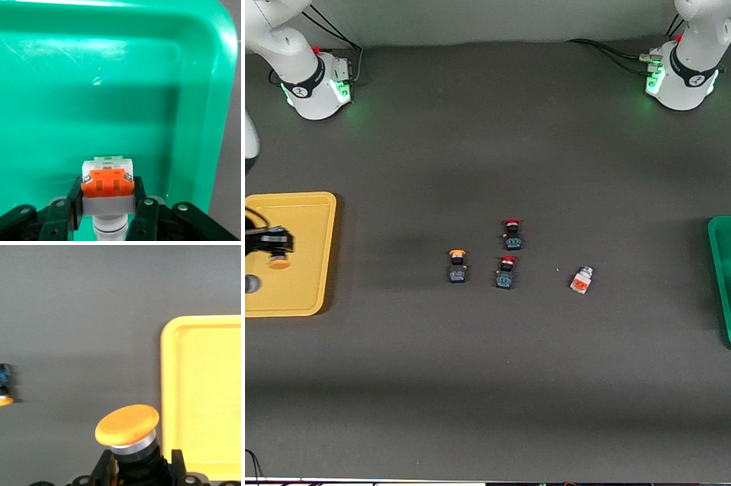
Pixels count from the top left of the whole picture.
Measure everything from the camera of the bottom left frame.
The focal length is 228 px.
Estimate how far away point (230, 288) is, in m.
0.371
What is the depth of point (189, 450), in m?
0.482
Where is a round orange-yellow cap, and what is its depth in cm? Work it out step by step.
Position in the image: (128, 425)
Opposite edges: (95, 437), (158, 415)
Size in pixels = √((158 − 95)² + (437 − 415)²) = 67 px
Real size ≈ 4.1 cm
Depth = focal length × real size ÷ size in pixels = 228 × 4.1 ÷ 67 = 14.0 cm
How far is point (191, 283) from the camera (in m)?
0.371
